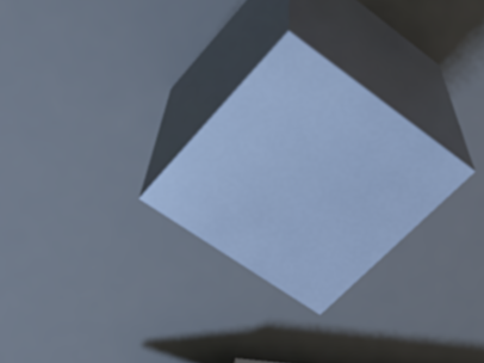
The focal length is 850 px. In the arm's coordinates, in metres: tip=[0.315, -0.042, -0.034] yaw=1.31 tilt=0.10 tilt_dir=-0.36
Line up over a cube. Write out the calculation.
Cube: pixel (306, 137)
Where the gripper would land: (220, 142)
Error right in the picture ≈ 0.014 m
Error up in the picture ≈ 0.002 m
Picture right, in the arm's axes = (cos(yaw), sin(yaw)) = (cos(1.31), sin(1.31)) = (0.258, 0.966)
Picture up, in the arm's axes = (-sin(yaw), cos(yaw)) = (-0.966, 0.258)
Move = error right × picture right + error up × picture up = 0.014 × (0.258, 0.966) + 0.002 × (-0.966, 0.258) = (0.002, 0.014) m
New position = tip + move = (0.315, -0.042) + (0.002, 0.014) = (0.317, -0.028) m
Distance to move = √(0.002² + 0.014²) = 0.014 m
Lined up already (within 0.02 m)? 0.014 < 0.02, so yes
